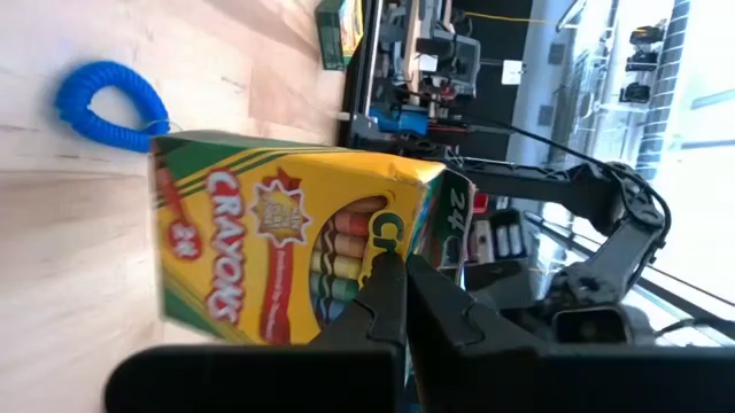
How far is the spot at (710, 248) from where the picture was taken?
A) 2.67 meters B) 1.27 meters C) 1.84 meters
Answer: A) 2.67 meters
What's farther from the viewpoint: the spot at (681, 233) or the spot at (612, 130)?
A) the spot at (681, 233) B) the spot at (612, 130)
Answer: B) the spot at (612, 130)
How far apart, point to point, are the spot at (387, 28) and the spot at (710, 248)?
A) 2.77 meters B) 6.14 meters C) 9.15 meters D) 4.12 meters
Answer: A) 2.77 meters
